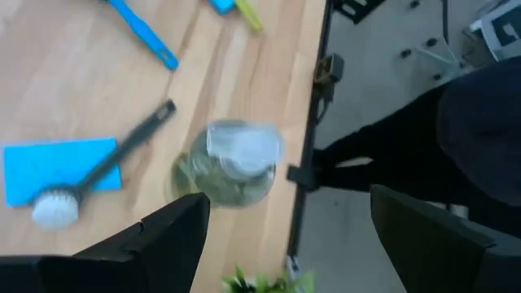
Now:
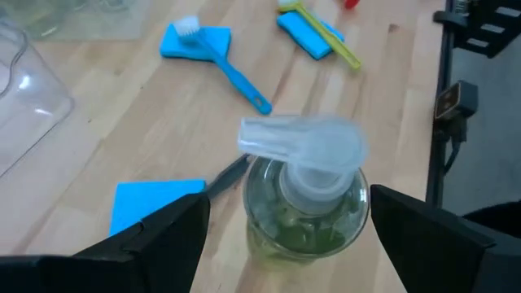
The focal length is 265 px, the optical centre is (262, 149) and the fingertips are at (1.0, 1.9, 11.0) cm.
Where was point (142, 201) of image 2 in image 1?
[41, 164]
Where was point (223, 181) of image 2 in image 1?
[136, 138]
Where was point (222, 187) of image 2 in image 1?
[136, 144]
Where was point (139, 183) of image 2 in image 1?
[34, 145]
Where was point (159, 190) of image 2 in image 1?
[61, 151]
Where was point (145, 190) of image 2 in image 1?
[43, 153]
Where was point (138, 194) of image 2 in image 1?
[35, 157]
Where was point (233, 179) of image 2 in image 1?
[145, 136]
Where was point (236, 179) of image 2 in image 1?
[148, 135]
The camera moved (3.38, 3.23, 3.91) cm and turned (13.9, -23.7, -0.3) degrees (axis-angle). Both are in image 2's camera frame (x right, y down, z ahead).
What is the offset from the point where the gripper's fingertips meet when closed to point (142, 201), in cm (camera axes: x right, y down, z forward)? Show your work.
In image 1: (41, 164)
Lens distortion: small
Without the rotation = (41, 164) rotated by (-13.9, 23.7, 0.3) degrees = (181, 221)
Shift in x = 181 - 142 = 39 px
Pixels from centre = 181 - 262 = -81 px
Depth = (focal length * move right - pixels from centre * move ahead) / shift = (265 * 3.38 - (-81) * 3.91) / 39 = (895.7 - (-316.71)) / 39 = 1212.41 / 39 = 31.1 cm
Right of the camera ≈ -14.2 cm
Down from the camera ≈ 6.2 cm
From the fingertips = (right, down, depth) - fingertips = (-14.2, 6.2, 31.1) - (1.0, 1.9, 11.0) = (-15.2, 4.3, 20.1) cm
Is that point where the fingertips would close? no
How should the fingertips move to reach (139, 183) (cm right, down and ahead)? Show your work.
In image 1: (34, 145)
Lens distortion: small
Without the rotation = (34, 145) rotated by (-13.9, 23.7, 0.3) degrees = (178, 204)
Shift in x = 178 - 139 = 39 px
Pixels from centre = 178 - 262 = -84 px
Depth = (focal length * move right - pixels from centre * move ahead) / shift = (265 * 3.38 - (-84) * 3.91) / 39 = (895.7 - (-328.44)) / 39 = 1224.14 / 39 = 31.4 cm
Right of the camera ≈ -14.7 cm
Down from the camera ≈ 4.1 cm
From the fingertips = (right, down, depth) - fingertips = (-14.7, 4.1, 31.4) - (1.0, 1.9, 11.0) = (-15.7, 2.2, 20.4) cm
Is that point where the fingertips would close? no
